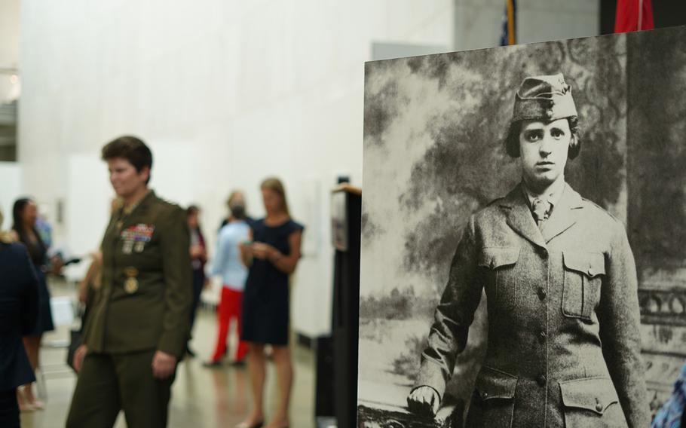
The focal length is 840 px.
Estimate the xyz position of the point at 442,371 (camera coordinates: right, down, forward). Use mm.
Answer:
(302, 479, 2559)

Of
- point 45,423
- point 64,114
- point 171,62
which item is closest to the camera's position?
point 45,423

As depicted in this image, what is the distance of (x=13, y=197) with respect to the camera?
12.7 m

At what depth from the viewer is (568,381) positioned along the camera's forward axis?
2.34 meters

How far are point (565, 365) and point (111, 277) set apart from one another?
96.4 inches

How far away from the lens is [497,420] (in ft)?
8.01

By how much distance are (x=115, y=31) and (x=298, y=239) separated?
1510 cm

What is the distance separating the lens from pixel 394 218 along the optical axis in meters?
2.65

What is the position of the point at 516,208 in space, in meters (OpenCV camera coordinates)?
(0.51, -0.02, 2.45)

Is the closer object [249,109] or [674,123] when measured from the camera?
[674,123]

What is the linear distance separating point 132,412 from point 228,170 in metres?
11.9

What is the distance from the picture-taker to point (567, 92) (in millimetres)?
2357

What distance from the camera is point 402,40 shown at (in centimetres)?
953

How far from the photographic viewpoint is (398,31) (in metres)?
9.70

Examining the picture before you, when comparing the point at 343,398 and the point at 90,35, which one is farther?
the point at 90,35

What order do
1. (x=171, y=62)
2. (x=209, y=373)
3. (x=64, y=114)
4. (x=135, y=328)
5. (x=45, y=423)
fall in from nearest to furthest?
1. (x=135, y=328)
2. (x=45, y=423)
3. (x=209, y=373)
4. (x=171, y=62)
5. (x=64, y=114)

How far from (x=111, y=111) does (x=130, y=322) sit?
17494 mm

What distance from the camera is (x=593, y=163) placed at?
2.33 metres

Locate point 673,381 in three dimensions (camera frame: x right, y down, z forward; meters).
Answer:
(0.86, 0.44, 2.19)

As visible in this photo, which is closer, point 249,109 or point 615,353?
point 615,353

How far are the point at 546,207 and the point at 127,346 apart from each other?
2.34 metres

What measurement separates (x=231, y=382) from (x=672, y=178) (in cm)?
714

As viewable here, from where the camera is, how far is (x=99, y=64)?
20.8 metres
